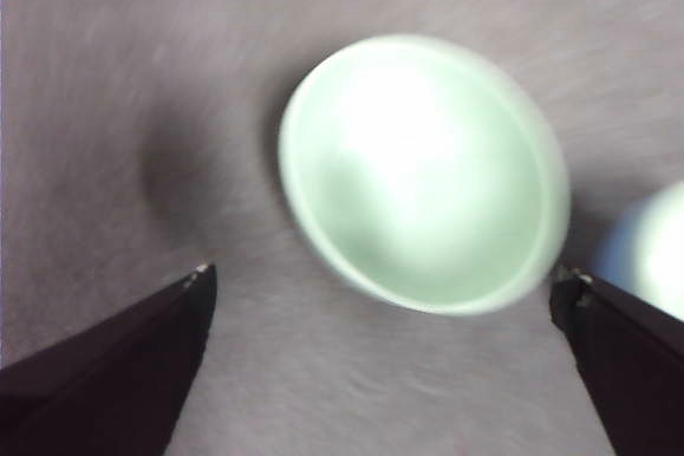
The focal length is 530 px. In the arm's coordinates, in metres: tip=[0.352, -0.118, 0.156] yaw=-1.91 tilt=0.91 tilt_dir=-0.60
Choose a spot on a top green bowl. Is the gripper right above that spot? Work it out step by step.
Top green bowl: pixel (423, 175)
Going straight down, the gripper lands at: (289, 371)
Error right in the picture ≈ 0.066 m
Error up in the picture ≈ 0.110 m
Picture right, in the arm's axes = (cos(yaw), sin(yaw)) = (cos(-1.91), sin(-1.91)) = (-0.333, -0.943)
Picture up, in the arm's axes = (-sin(yaw), cos(yaw)) = (0.943, -0.333)
Move = error right × picture right + error up × picture up = 0.066 × (-0.333, -0.943) + 0.110 × (0.943, -0.333) = (0.082, -0.099) m
New position = tip + move = (0.352, -0.118) + (0.082, -0.099) = (0.434, -0.217) m
Length of the move = √(0.082² + (-0.099)²) = 0.129 m
Lined up (within 0.02 m)? 0.129 ≥ 0.02, so no
